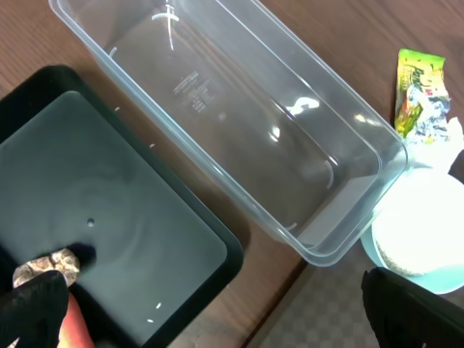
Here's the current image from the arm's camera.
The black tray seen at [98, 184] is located 254 mm from the end effector's fingertips.
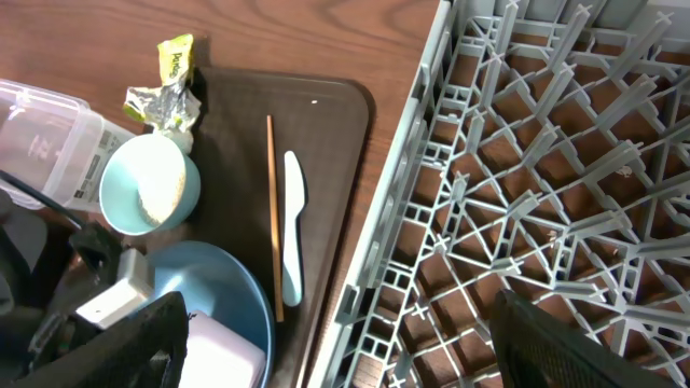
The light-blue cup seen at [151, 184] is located 432 mm from the end effector's fingertips.
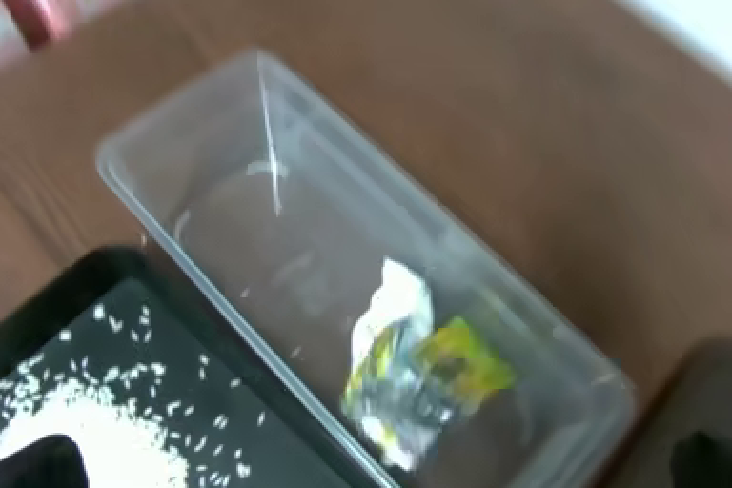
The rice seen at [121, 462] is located 340 mm from the end effector's fingertips.
